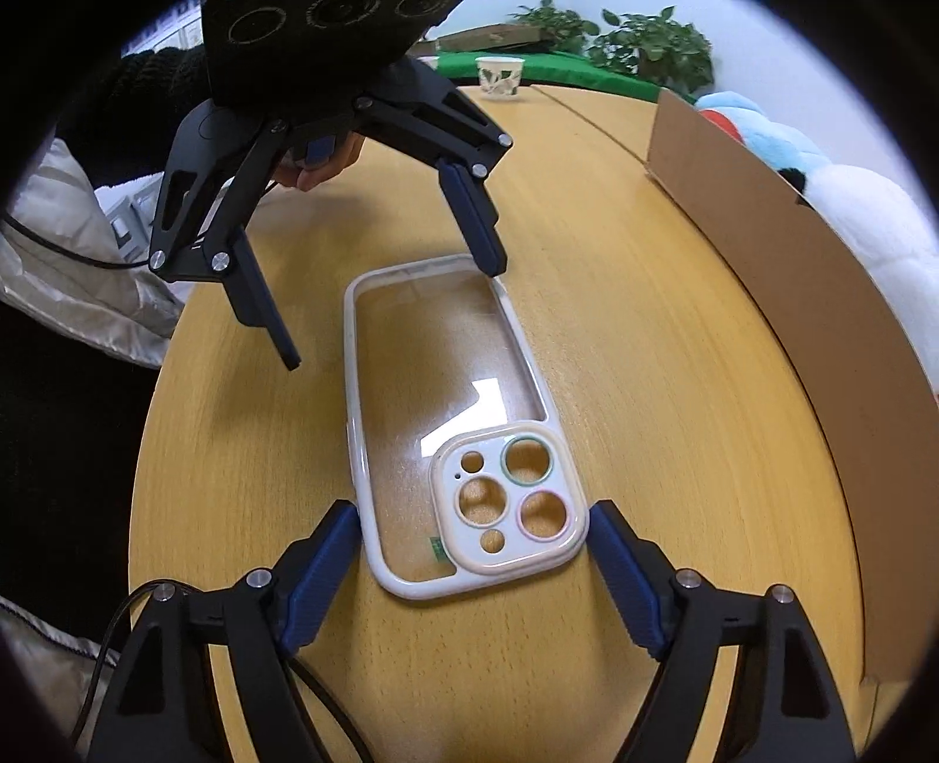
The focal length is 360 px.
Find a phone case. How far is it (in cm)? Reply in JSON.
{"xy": [468, 486], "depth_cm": 12.5}
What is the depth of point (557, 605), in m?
0.109
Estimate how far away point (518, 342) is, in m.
0.155
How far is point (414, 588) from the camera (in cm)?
10.5
